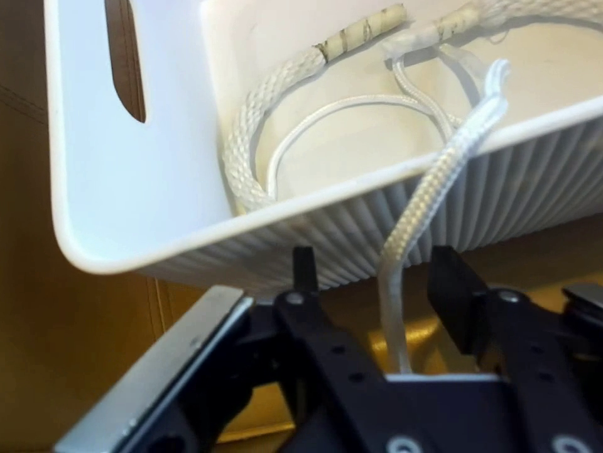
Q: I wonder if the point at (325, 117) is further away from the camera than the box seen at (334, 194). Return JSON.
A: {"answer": true}
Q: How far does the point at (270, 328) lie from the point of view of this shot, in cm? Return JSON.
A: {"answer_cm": 12.0}
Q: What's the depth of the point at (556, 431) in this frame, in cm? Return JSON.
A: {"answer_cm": 7.2}
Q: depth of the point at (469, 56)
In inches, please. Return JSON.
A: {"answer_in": 11.8}
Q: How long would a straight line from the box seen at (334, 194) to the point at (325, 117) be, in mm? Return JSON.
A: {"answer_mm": 203}
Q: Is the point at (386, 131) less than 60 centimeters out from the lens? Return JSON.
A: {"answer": true}
